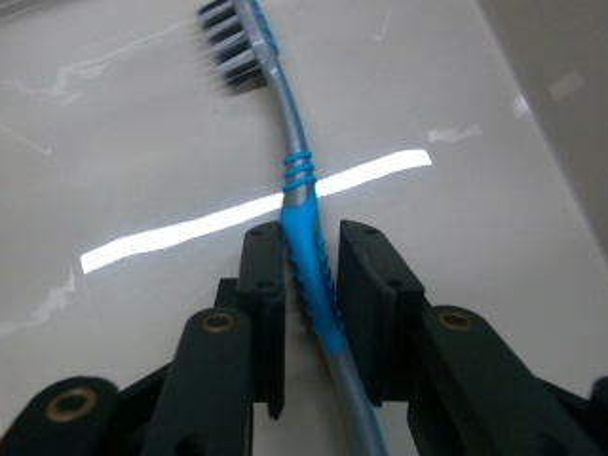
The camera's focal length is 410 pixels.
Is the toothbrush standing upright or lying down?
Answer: The toothbrush is lying down.
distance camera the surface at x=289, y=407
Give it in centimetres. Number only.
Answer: 11.0
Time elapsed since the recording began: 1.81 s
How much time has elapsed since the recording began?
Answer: 1.81 s
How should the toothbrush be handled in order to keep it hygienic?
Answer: It should be held by the handle, without touching the bristles.
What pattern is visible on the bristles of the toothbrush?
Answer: The bristles have alternating dark and light bands.
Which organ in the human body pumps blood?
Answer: The heart
